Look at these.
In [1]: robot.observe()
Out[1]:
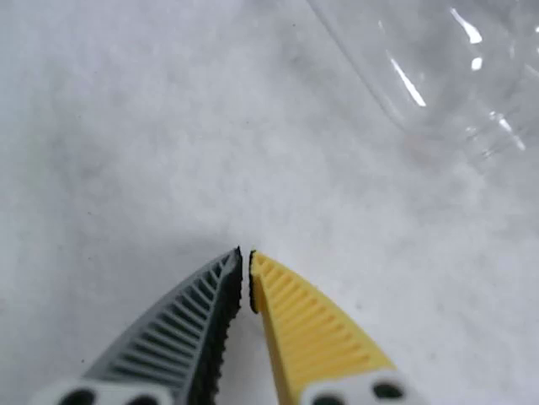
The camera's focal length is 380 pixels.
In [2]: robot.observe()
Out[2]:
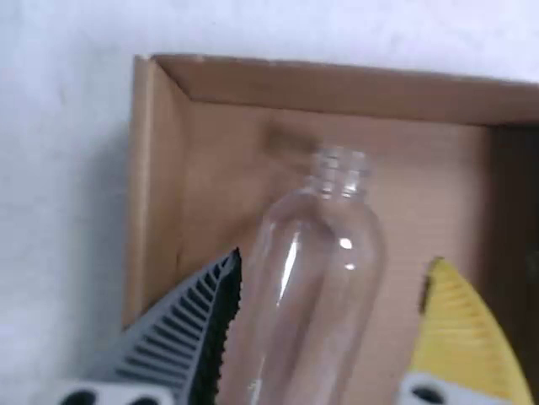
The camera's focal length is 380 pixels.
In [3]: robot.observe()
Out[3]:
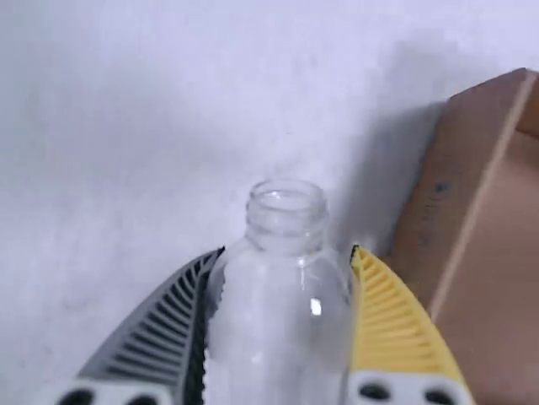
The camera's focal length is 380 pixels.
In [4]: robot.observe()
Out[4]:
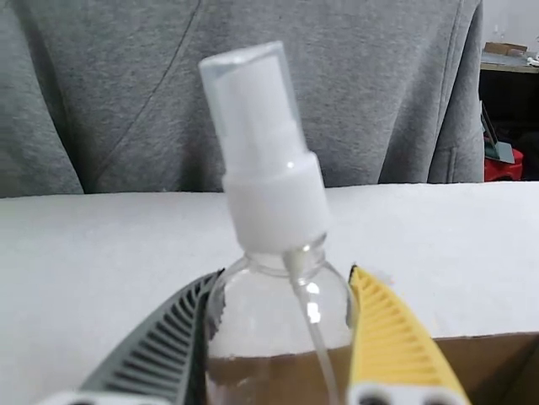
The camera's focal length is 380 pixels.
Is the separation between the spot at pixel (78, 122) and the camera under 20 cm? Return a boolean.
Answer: false
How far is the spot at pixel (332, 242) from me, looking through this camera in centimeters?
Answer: around 30.9 cm
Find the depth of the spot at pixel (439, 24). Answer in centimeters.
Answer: around 34.2 cm
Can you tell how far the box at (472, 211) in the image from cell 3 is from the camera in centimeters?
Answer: around 14.6 cm
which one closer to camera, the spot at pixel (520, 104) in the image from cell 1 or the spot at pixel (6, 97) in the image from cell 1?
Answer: the spot at pixel (520, 104) in the image from cell 1
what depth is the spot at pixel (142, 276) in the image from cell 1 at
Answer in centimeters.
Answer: around 15.6 cm
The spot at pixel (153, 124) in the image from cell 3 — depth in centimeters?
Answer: around 18.6 cm
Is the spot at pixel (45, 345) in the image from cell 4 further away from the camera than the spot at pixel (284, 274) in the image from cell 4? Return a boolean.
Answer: true
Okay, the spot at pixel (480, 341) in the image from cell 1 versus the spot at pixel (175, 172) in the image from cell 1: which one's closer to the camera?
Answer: the spot at pixel (480, 341) in the image from cell 1
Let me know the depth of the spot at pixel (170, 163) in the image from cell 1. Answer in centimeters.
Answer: around 16.2 cm
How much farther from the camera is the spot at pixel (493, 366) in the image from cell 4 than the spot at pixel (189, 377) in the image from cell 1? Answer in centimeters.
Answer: 8.3 cm
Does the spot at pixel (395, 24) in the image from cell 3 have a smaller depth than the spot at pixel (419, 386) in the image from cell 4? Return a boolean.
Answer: false
